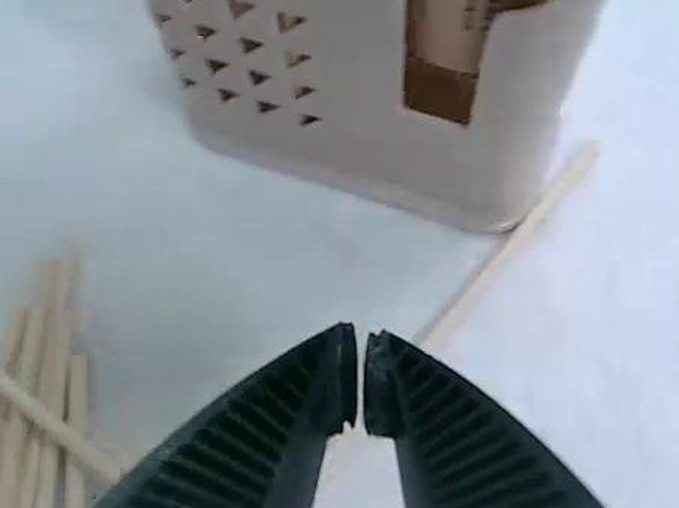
The spot at pixel (219,427) and the single chopstick at (511,252): which is further from the camera? Format: JSON
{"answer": "single chopstick at (511,252)"}
Not the pixel distance, the real one: how far is the spot at pixel (98,297) from the spot at pixel (29,38)? Answer in mm. Format: JSON
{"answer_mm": 137}
Range to the spot at pixel (618,325)? Answer in mm. Format: JSON
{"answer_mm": 229}
i need the depth for the spot at pixel (123,249)
Answer in mm. Format: JSON
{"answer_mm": 258}
Which is closest to the camera between the spot at pixel (433,280) and the spot at pixel (29,38)? Format: JSON
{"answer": "spot at pixel (433,280)"}
I want to know how far the spot at pixel (98,297) is from the camera. Answer in mm. Format: JSON
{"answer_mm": 250}
